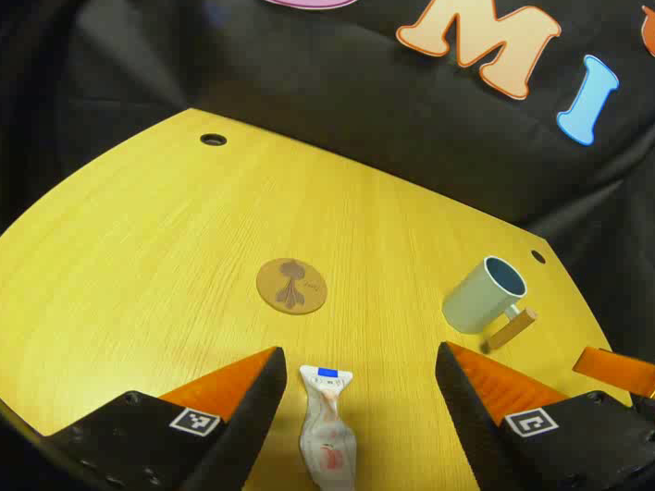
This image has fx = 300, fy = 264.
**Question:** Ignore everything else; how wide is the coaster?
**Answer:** about 80mm

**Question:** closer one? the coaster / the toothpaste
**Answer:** the toothpaste

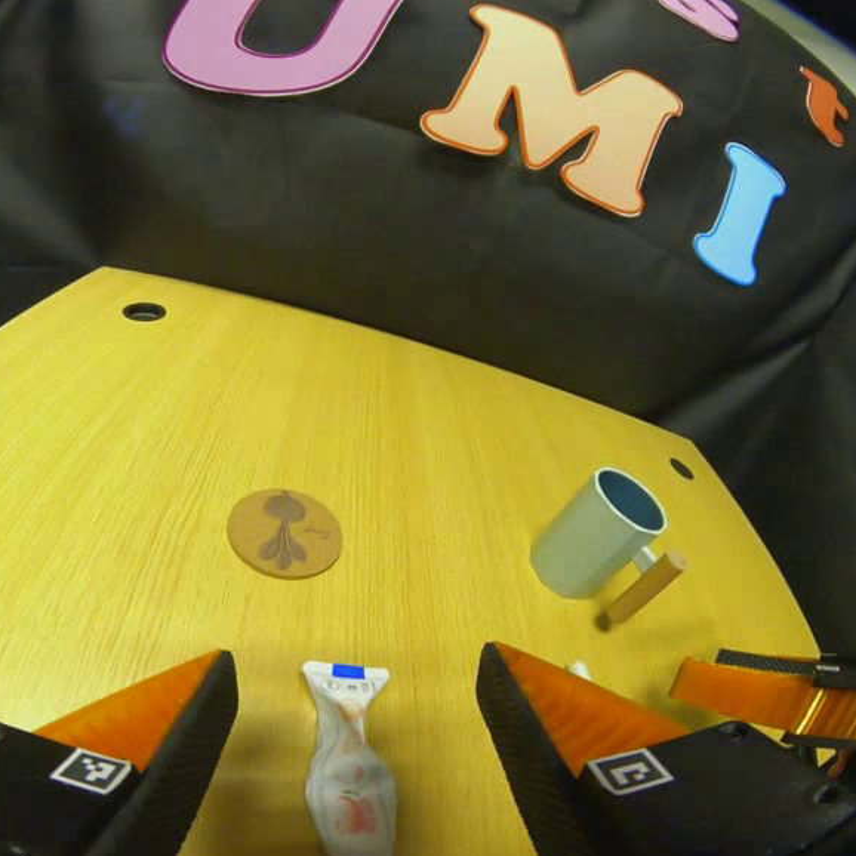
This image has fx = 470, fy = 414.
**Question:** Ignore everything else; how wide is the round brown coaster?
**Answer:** about 80mm

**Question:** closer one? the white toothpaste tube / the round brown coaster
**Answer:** the white toothpaste tube

